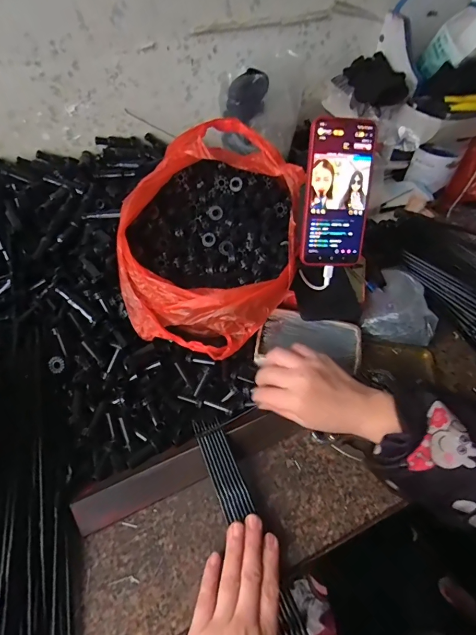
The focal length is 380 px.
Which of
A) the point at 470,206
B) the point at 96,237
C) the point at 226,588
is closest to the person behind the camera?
the point at 226,588

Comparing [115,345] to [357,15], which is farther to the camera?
[357,15]

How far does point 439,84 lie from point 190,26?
0.478m

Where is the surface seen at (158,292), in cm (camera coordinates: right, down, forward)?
(-9.4, -3.0, 44.5)

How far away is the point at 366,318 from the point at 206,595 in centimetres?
36.1

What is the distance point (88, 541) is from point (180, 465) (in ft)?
0.351

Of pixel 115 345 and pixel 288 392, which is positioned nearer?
pixel 288 392

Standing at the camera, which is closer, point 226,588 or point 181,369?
point 226,588

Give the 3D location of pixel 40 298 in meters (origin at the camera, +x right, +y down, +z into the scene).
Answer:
(-0.253, -0.024, 0.481)

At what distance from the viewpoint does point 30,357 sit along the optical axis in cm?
41.3

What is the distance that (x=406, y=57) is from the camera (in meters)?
0.681

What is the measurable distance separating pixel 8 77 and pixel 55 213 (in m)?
0.196

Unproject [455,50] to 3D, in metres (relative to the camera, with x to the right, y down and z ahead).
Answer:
(0.398, -0.486, 0.685)

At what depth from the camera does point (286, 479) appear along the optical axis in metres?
0.401

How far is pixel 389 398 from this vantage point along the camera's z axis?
1.198 feet

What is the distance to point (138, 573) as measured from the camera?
344 millimetres

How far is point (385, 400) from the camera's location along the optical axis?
1.198 ft

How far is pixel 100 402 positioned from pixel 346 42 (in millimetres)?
779

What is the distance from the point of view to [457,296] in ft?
1.693

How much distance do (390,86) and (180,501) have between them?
0.738 metres

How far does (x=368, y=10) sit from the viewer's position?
0.682 m

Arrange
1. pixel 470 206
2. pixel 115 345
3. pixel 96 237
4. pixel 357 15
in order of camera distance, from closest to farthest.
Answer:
pixel 115 345, pixel 96 237, pixel 357 15, pixel 470 206

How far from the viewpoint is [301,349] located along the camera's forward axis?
0.398m
